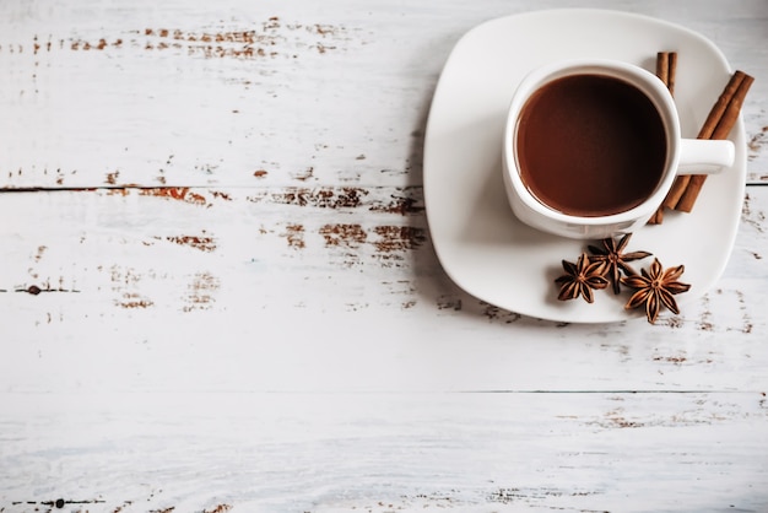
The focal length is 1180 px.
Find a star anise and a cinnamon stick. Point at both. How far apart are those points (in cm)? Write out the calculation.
Star anise: at (655, 289), depth ≈ 56.7 cm
Cinnamon stick: at (669, 81), depth ≈ 56.8 cm
Gap across the image ≈ 10.0 cm
Depth gap = 56.8 - 56.7 = 0.1 cm
Straight-line distance = √(gap across the image² + depth gap²) = √(10.0² + 0.1²) = 10.0 cm
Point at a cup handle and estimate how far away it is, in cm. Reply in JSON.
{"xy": [704, 156], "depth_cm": 52.5}
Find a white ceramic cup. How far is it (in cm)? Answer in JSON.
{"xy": [675, 154], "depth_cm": 52.4}
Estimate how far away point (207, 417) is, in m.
0.61
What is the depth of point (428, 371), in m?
0.61
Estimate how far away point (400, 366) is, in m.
0.61
